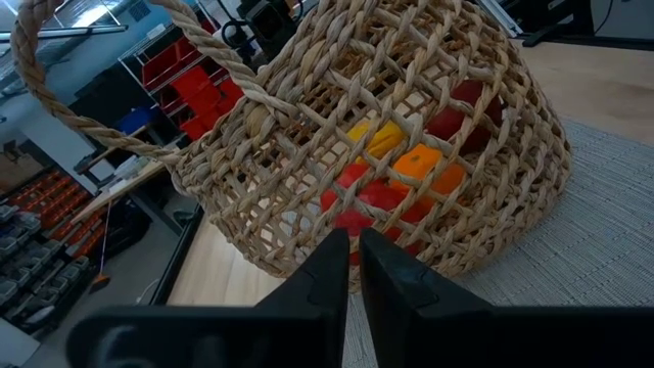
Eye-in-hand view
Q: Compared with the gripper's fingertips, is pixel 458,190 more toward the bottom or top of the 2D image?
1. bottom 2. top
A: 2.
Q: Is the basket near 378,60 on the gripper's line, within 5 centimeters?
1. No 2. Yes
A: 1.
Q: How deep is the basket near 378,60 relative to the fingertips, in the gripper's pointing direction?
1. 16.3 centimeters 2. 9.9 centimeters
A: 2.
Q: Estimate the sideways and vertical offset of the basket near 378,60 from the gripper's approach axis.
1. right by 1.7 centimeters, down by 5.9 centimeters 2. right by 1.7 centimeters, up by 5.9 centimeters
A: 2.
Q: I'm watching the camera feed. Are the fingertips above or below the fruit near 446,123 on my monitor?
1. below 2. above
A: 1.
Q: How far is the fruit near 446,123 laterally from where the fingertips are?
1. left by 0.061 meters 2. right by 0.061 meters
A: 2.
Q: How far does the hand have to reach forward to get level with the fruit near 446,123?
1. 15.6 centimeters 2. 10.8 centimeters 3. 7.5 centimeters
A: 2.
